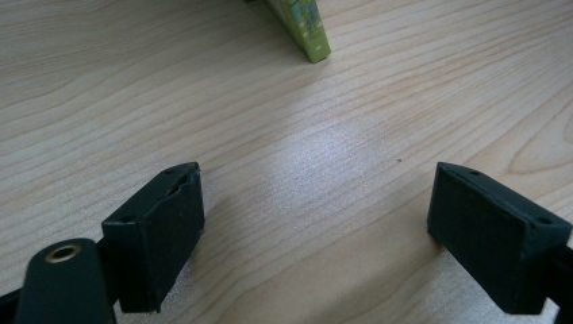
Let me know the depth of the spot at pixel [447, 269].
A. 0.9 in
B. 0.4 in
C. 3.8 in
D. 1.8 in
C.
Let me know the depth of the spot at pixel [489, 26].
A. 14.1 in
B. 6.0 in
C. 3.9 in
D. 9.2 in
B.
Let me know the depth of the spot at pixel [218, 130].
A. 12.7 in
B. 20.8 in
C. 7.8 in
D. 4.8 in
D.
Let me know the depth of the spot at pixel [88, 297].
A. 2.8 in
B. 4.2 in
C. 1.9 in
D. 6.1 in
C.
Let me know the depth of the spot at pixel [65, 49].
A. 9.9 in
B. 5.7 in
B.
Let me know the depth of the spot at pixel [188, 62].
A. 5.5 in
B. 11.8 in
A.
